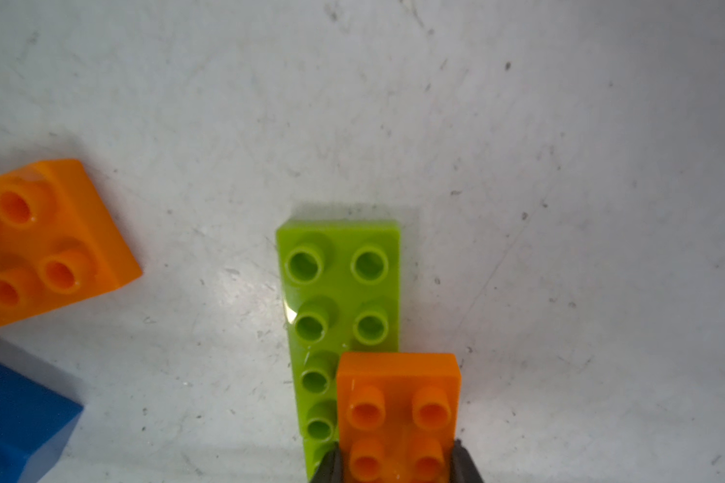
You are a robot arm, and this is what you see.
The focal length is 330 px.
(1) Suppose the robot picks up the blue brick seen at <23, 429>, then the lime-green brick seen at <340, 259>. Which way does its hand move between the picks, left or right?
Solution: right
(2) Which would be the incorrect pick if the instruction was 'take the one on the right in this view', the blue brick seen at <23, 429> or the lime-green brick seen at <340, 259>?
Solution: the blue brick
(3) Calling sorted(objects, key=lambda o: o.y) on pixel coordinates with y pointing down, which is last, the blue brick seen at <23, 429> or the orange brick seen at <35, 251>?
Solution: the blue brick
(4) A caption banner slides in from one edge of the photo. From which edge, bottom or top, must it come to cover the blue brick seen at <23, 429> before the lime-green brick seen at <340, 259>?
Solution: bottom
